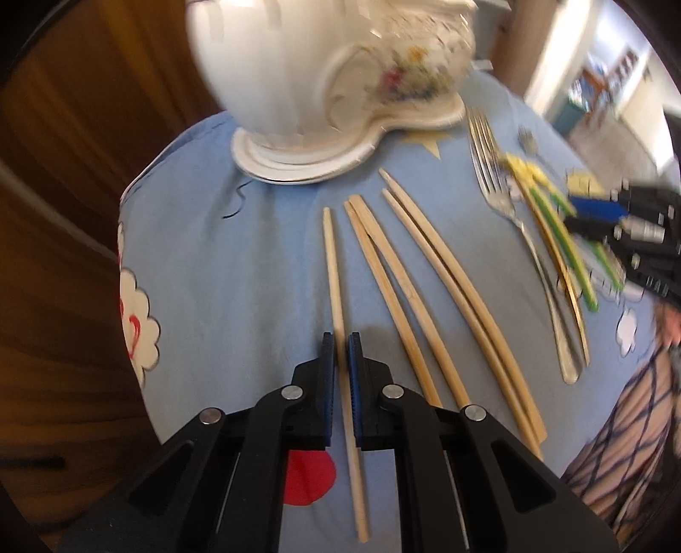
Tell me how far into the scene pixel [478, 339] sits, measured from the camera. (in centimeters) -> That's 11.6 cm.
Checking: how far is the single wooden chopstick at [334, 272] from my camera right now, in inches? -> I'd say 5.1 in.
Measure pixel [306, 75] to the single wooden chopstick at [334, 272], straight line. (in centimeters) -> Close to 9.7 cm.
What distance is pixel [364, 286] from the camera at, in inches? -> Roughly 5.1 in from the viewpoint.
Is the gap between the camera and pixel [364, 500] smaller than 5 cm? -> No.
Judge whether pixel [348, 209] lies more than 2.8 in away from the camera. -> Yes.
